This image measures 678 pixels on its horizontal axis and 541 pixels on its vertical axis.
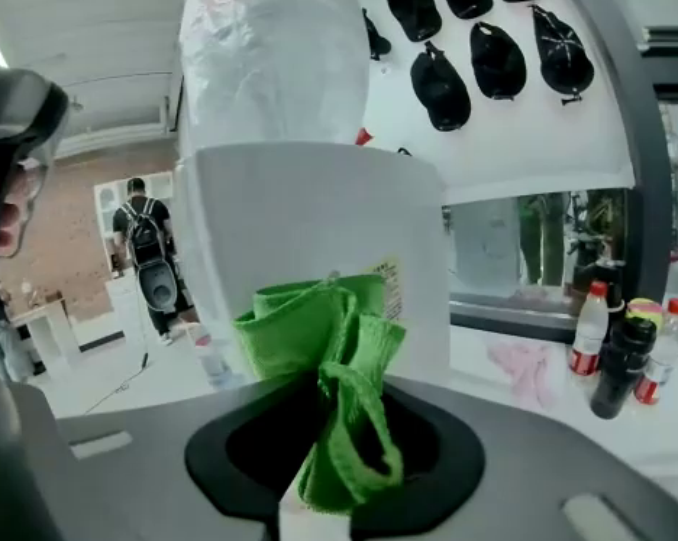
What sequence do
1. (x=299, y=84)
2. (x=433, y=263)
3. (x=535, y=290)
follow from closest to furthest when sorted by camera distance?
(x=299, y=84) < (x=433, y=263) < (x=535, y=290)

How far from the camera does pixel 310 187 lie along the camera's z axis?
128mm

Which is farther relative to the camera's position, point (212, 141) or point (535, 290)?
point (535, 290)

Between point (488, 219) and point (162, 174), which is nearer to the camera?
point (488, 219)

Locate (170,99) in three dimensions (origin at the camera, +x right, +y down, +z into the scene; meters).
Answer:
(-2.202, -2.234, 1.956)

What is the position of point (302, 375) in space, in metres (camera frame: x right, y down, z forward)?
(-0.018, 0.050, 0.098)

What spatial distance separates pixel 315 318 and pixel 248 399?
45 millimetres

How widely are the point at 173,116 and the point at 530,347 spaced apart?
4.02 metres

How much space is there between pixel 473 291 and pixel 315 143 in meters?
0.82

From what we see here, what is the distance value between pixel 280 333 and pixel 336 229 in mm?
78

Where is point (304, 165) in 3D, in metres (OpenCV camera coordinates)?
(-0.021, -0.064, 0.124)

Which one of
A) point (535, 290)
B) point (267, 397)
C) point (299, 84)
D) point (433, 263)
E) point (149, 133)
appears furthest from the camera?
point (149, 133)

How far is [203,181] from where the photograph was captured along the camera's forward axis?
8.8 centimetres

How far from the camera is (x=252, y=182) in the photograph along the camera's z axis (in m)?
0.10

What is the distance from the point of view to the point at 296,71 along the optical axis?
0.17 m

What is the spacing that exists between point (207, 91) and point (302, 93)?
0.322ft

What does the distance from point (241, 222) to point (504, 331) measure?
0.71 metres

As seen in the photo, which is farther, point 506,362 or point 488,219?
point 488,219

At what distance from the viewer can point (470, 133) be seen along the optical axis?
1.660 ft

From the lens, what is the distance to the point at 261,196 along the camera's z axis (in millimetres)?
108

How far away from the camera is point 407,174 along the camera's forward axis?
8.05 inches

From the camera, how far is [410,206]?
20.9cm

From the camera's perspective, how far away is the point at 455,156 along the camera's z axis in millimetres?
564
